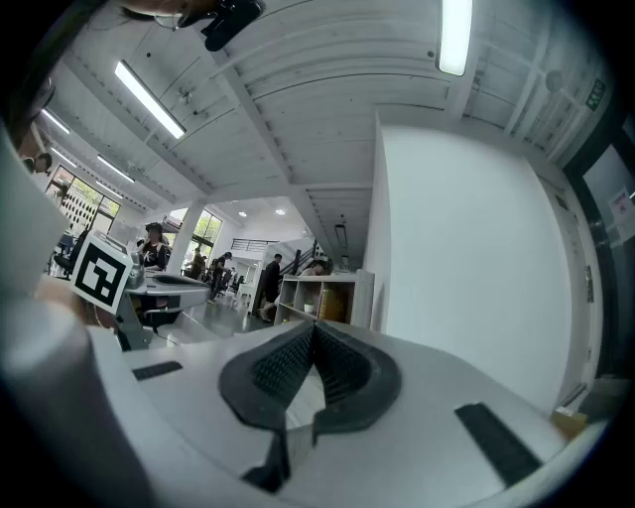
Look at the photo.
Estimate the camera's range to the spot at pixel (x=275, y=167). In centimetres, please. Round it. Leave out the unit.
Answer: 184
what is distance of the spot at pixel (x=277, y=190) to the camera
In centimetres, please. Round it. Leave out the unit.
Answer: 230
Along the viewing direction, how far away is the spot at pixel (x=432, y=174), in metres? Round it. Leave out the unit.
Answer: 0.68
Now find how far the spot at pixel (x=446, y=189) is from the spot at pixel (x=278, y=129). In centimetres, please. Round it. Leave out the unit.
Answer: 182
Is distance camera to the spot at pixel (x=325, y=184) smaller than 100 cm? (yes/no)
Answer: No
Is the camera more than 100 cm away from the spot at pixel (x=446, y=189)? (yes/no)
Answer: No
